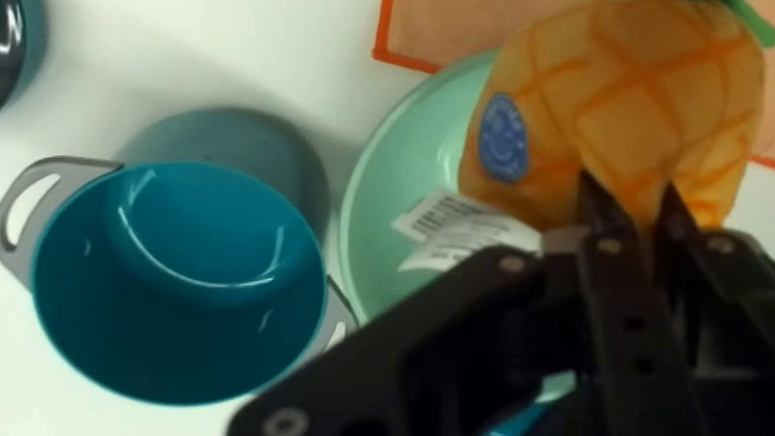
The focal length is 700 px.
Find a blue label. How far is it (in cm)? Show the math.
Position in the image: (502, 137)
Edge pixels: (503, 93), (503, 182)
Apparent span = 182 − 93 = 89 px
Real span ≈ 2.2 cm
Depth = focal length × real span / apparent span = 700 × 2.2 / 89 = 17.3 cm
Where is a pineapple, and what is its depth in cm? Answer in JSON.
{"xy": [632, 94], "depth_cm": 15.5}
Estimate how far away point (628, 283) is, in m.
0.11
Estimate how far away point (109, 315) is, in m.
0.32
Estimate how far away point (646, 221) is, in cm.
15.1
